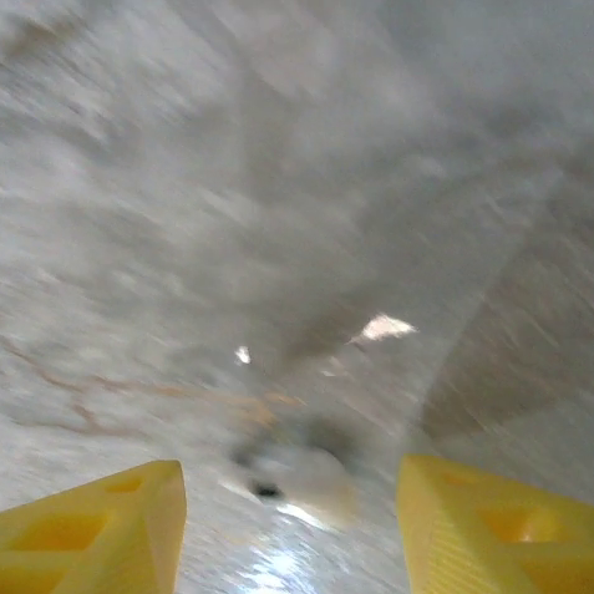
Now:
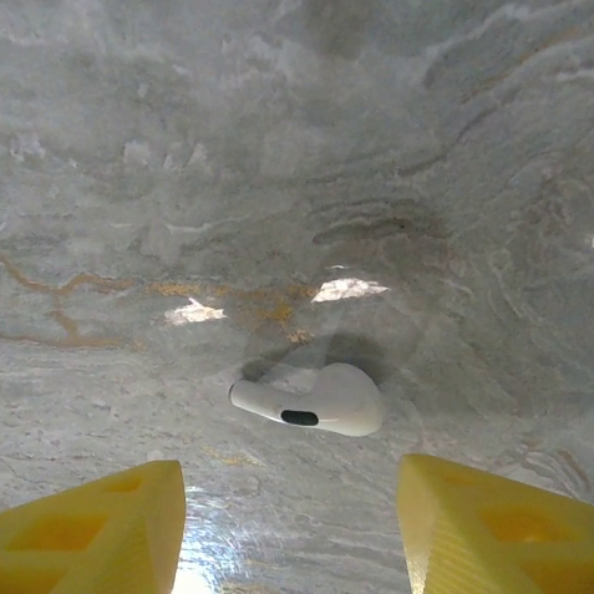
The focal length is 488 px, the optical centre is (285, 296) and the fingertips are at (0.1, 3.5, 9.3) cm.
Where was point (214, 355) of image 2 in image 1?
[209, 447]
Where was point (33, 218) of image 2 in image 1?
[51, 330]
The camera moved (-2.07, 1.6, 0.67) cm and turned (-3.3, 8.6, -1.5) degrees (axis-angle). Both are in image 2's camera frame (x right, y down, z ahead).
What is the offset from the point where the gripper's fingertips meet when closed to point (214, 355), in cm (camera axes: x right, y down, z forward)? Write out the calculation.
In image 1: (209, 447)
Lens distortion: small
Without the rotation = (209, 447) rotated by (3.3, -8.6, 1.5) degrees = (130, 418)
Parallax in x = 130 - 214 = -84 px
Pixels from centre = 130 - 285 = -155 px
Depth = (focal length · move right - pixels from centre · move ahead) / parallax = (488 · (-2.07) - (-155) · 0.67) / (-84) = (-1010.16 - (-103.85)) / (-84) = -906.31 / (-84) = 10.8 cm
Right of the camera = (x - centre x) · depth / focal length = (214 - 285) · 10.8 / 488 = -1.6 cm
Down from the camera = (y - centre y) · depth / focal length = (355 - 296) · 10.8 / 488 = 1.3 cm
From the fingertips = (right, down, depth) - fingertips = (-1.6, 1.3, 10.8) - (0.1, 3.5, 9.3) = (-1.7, -2.2, 1.5) cm
Would the fingertips close on that exact spot? no
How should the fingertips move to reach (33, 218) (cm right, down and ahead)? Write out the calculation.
In image 1: (51, 330)
Lens distortion: small
Without the rotation = (51, 330) rotated by (3.3, -8.6, 1.5) degrees = (-47, 296)
Parallax in x = -47 - 33 = -80 px
Pixels from centre = -47 - 285 = -332 px
Depth = (focal length · move right - pixels from centre · move ahead) / parallax = (488 · (-2.07) - (-332) · 0.67) / (-80) = (-1010.16 - (-222.44)) / (-80) = -787.72 / (-80) = 9.8 cm
Right of the camera = (x - centre x) · depth / focal length = (33 - 285) · 9.8 / 488 = -5.1 cm
Down from the camera = (y - centre y) · depth / focal length = (218 - 296) · 9.8 / 488 = -1.6 cm
From the fingertips = (right, down, depth) - fingertips = (-5.1, -1.6, 9.8) - (0.1, 3.5, 9.3) = (-5.2, -5.1, 0.5) cm
Would the fingertips close on that exact spot? no
